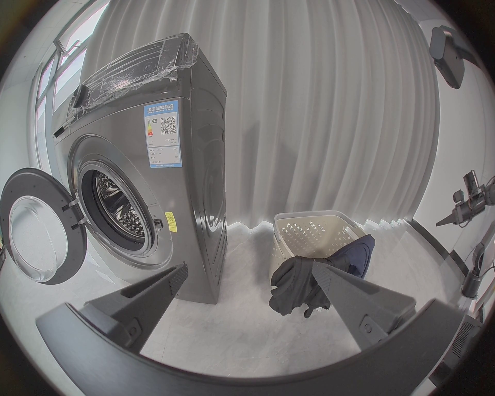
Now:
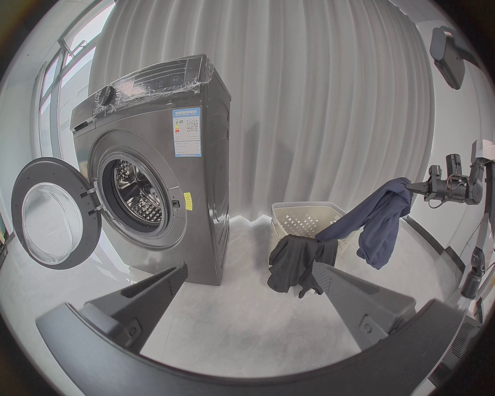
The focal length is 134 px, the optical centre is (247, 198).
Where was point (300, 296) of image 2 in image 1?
[306, 316]
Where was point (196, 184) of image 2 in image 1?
[177, 200]
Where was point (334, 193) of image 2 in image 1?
[339, 198]
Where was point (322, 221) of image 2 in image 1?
[328, 230]
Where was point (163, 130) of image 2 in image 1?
[134, 133]
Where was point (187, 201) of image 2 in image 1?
[170, 221]
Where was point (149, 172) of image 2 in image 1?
[124, 186]
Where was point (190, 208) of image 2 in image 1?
[175, 230]
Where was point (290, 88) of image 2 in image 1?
[293, 83]
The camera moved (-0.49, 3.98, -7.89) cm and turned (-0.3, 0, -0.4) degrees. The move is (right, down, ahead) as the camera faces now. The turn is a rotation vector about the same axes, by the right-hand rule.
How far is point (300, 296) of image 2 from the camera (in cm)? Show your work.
Match in image 1: (306, 316)
Lens distortion: too large to triangulate
Depth ≈ 48.6 cm
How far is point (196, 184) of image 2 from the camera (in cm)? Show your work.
Match in image 1: (177, 200)
Lens distortion: small
Corrected for the turn = (177, 200) rotated by (0.3, 0, 0.4) degrees = (177, 199)
Parallax in x = 177 - 196 = -19 px
Pixels from centre = 177 - 247 = -70 px
Depth = (focal length × move right - pixels from centre × move ahead) / parallax = (134 × (-0.49) - (-70) × (-7.89)) / (-19) = (-65.66 - 552.3) / (-19) = -617.96 / (-19) = 32.5 cm
